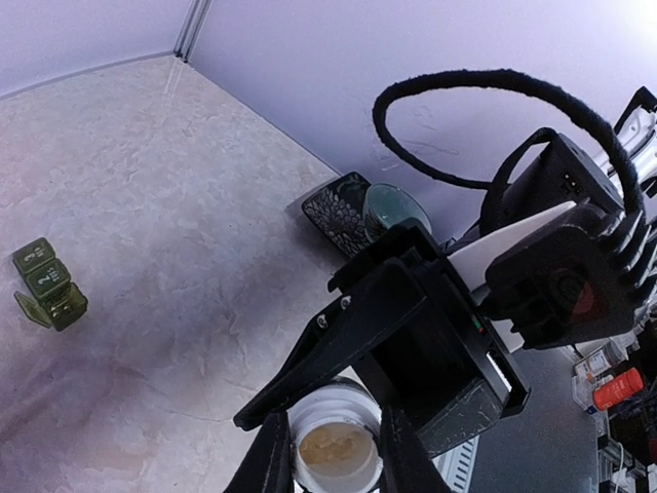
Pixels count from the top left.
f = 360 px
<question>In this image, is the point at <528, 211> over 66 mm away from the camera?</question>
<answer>yes</answer>
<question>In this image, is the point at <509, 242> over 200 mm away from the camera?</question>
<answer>no</answer>
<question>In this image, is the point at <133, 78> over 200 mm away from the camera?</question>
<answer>yes</answer>
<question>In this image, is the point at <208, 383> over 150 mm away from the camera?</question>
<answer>yes</answer>
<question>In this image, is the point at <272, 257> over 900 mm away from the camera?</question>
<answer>no</answer>
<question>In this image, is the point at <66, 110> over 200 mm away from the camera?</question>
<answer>yes</answer>
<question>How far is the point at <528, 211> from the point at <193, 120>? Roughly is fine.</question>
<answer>approx. 533 mm</answer>
